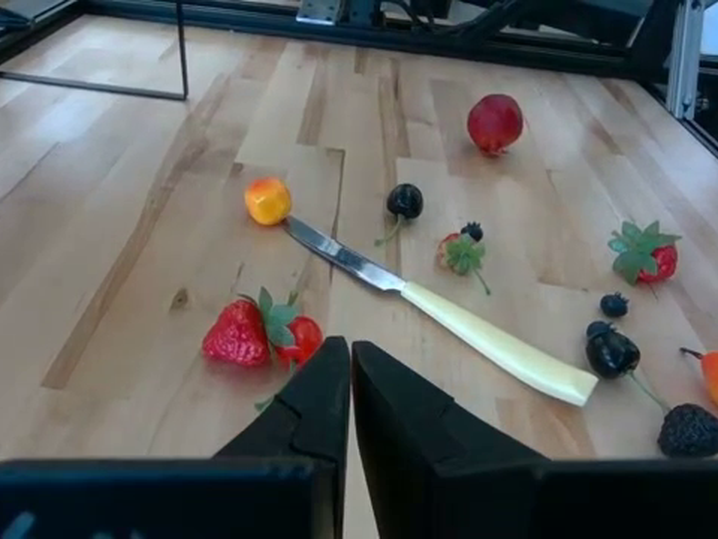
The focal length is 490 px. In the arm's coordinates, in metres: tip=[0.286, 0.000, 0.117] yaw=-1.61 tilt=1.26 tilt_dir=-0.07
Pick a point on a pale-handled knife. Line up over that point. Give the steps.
Pale-handled knife: pixel (452, 316)
Where the gripper would land: below the image
Gap right in the image: about 0.080 m
Gap up in the image: about 0.123 m
Image right, in the arm's axes = (cos(yaw), sin(yaw)) = (cos(-1.61), sin(-1.61)) = (-0.039, -0.999)
Image up, in the arm's axes = (-sin(yaw), cos(yaw)) = (0.999, -0.039)
Move = gap right * image right + gap up * image up = 0.080 * (-0.039, -0.999) + 0.123 * (0.999, -0.039) = (0.120, -0.085) m
New position = tip + move = (0.286, 0.000) + (0.120, -0.085) = (0.406, -0.085) m
Distance to move = sqrt(0.120^2 + (-0.085)^2) = 0.147 m
Lined up to begin with (within 0.02 m)? 0.147 >= 0.02, so no
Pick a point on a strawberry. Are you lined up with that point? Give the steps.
Strawberry: pixel (244, 337)
Where the gripper would land: below the image
Gap right in the image: about -0.032 m
Gap up in the image: about 0.089 m
Image right, in the arm's axes = (cos(yaw), sin(yaw)) = (cos(-1.61), sin(-1.61)) = (-0.039, -0.999)
Image up, in the arm's axes = (-sin(yaw), cos(yaw)) = (0.999, -0.039)
Move = gap right * image right + gap up * image up = -0.032 * (-0.039, -0.999) + 0.089 * (0.999, -0.039) = (0.090, 0.028) m
New position = tip + move = (0.286, 0.000) + (0.090, 0.028) = (0.376, 0.028) m
Distance to move = sqrt(0.090^2 + 0.028^2) = 0.094 m
Lined up (within 0.02 m)? 0.094 >= 0.02, so no
